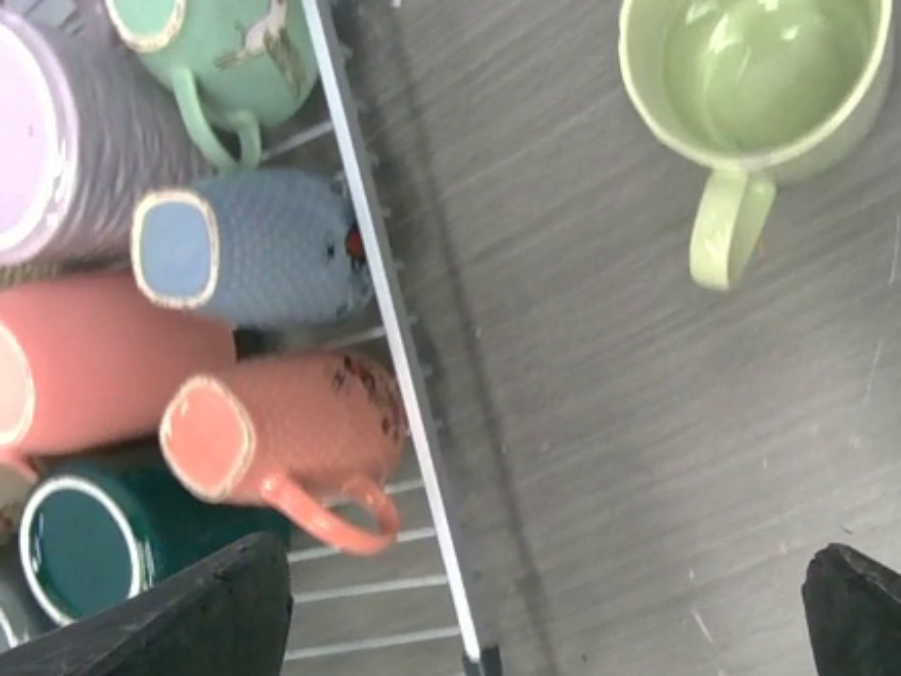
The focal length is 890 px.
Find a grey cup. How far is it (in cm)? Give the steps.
Position in the image: (244, 238)
Edge pixels: (134, 262), (360, 240)
Span in pixels = √((360 - 134)² + (262 - 240)²) = 227 px
Actual span ≈ 8.7 cm
Distance = focal length × actual span / span in pixels = 890 × 8.7 / 227 = 34.1 cm
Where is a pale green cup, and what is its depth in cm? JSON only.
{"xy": [756, 29], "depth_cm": 35.7}
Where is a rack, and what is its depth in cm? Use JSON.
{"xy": [383, 623], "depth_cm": 48.0}
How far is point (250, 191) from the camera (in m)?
0.335
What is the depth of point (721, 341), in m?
0.389
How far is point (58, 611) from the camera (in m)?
0.382
